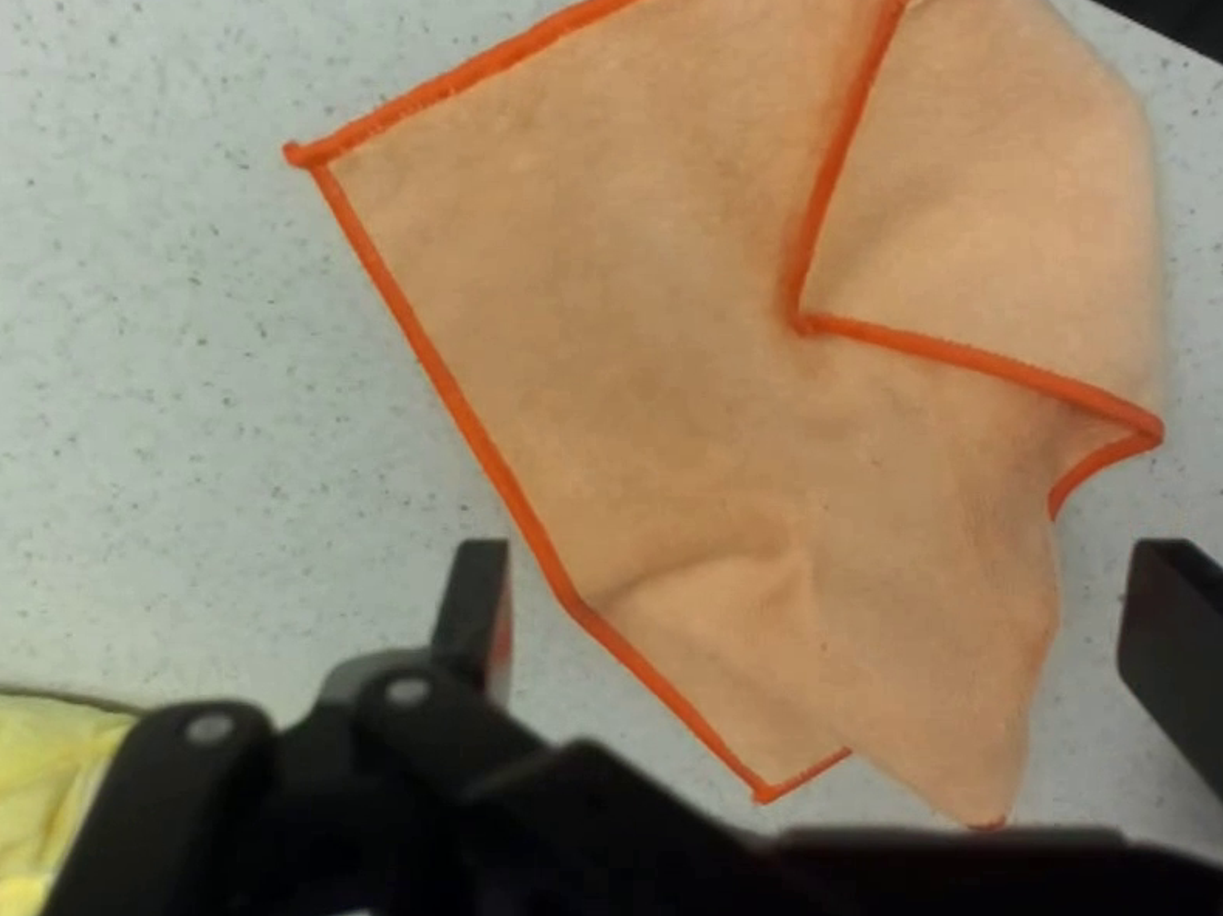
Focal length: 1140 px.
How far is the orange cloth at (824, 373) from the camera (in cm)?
29.7
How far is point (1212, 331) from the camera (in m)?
0.320
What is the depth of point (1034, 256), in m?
0.288
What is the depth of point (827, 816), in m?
0.394
